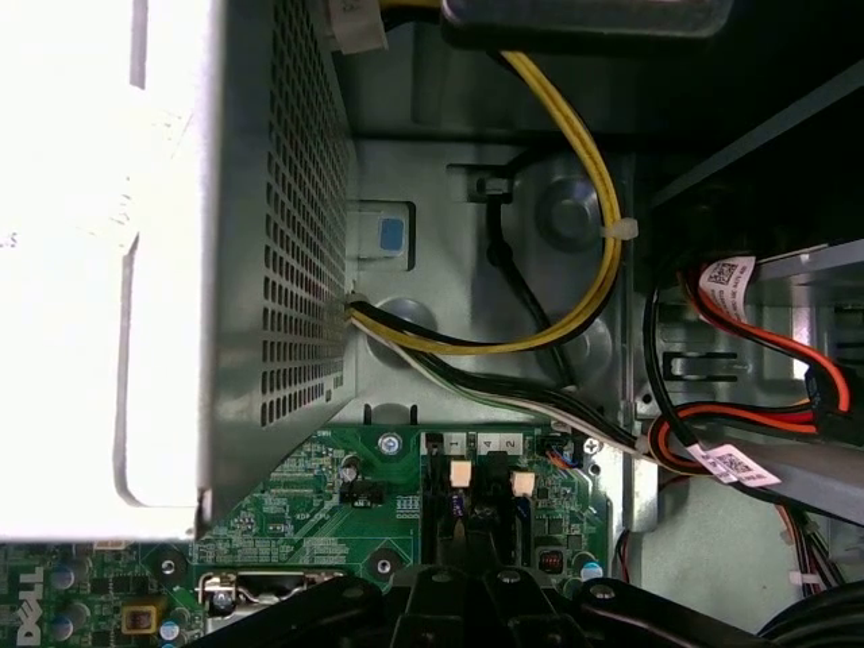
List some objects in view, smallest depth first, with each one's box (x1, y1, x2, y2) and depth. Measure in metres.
- yellow cable: [350, 0, 621, 355], 0.123 m
- black cable: [729, 482, 860, 526], 0.132 m
- black cable: [643, 271, 698, 447], 0.137 m
- black cable: [686, 404, 824, 444], 0.151 m
- black cable: [790, 509, 846, 586], 0.152 m
- black cable: [684, 271, 834, 385], 0.155 m
- black cable: [784, 508, 813, 598], 0.160 m
- black cable: [348, 290, 613, 351], 0.175 m
- green motherboard: [0, 425, 609, 648], 0.186 m
- black cable: [406, 350, 636, 447], 0.191 m
- black cable: [614, 529, 630, 583], 0.202 m
- black cable: [486, 197, 576, 387], 0.204 m

